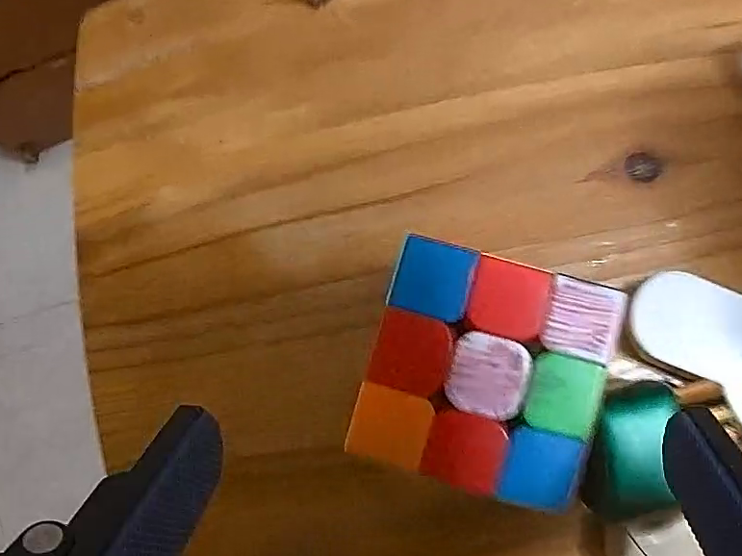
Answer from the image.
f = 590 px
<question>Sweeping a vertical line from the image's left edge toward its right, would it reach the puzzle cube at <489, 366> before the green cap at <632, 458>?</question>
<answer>yes</answer>
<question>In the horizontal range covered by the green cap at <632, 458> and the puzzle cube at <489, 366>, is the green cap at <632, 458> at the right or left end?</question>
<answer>right</answer>
